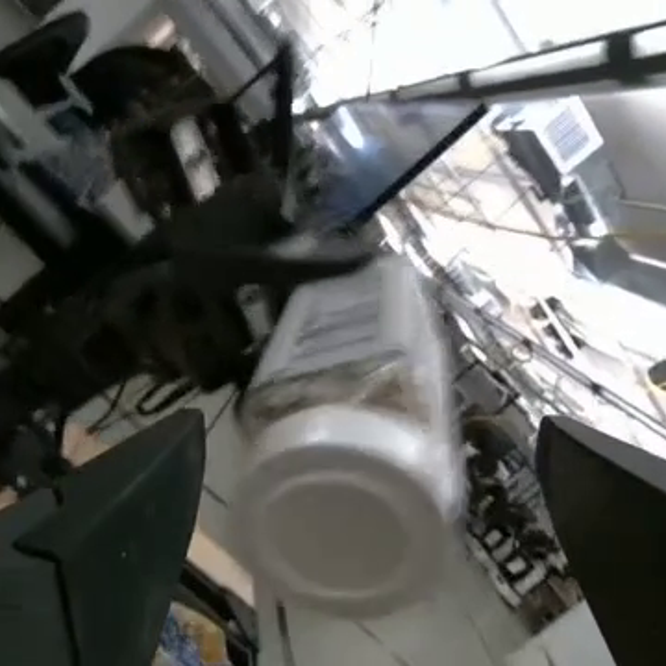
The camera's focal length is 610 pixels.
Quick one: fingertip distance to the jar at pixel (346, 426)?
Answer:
0.7 centimeters
